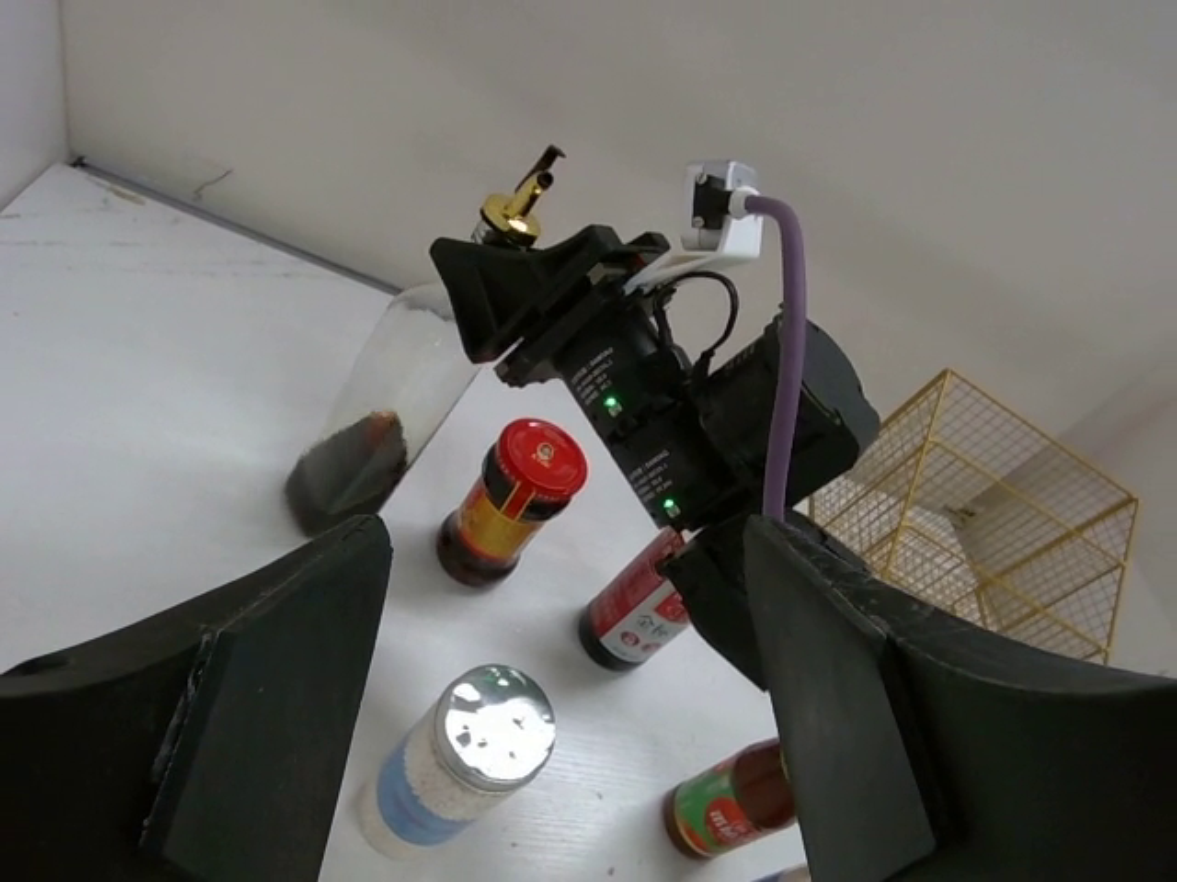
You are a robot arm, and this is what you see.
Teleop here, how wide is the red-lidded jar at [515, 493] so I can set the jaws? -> ~5.4 centimeters.
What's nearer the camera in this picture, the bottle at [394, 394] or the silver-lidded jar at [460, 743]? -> The silver-lidded jar.
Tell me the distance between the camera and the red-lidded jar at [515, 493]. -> ~46.9 centimeters.
